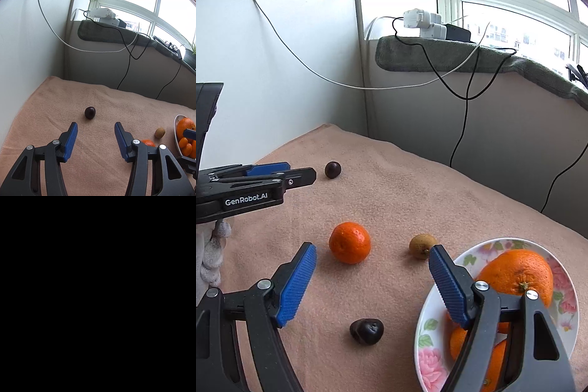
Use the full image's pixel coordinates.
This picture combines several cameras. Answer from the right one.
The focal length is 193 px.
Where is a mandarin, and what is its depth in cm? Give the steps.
Pixel: (350, 242)
Edges: (329, 237), (371, 248)
Apparent span = √((371 − 329)² + (248 − 237)²) = 43 px
Real span ≈ 4.0 cm
Distance = focal length × real span / apparent span = 193 × 4.0 / 43 = 18.0 cm
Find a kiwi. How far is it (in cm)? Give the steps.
Pixel: (421, 246)
Edges: (413, 257), (429, 234)
Apparent span = √((429 − 413)² + (257 − 234)²) = 28 px
Real span ≈ 2.7 cm
Distance = focal length × real span / apparent span = 193 × 2.7 / 28 = 18.6 cm
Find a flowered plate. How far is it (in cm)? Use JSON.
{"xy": [427, 343], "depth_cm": 10.5}
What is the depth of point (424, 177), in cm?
25.9
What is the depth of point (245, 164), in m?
0.297
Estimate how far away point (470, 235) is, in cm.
19.2
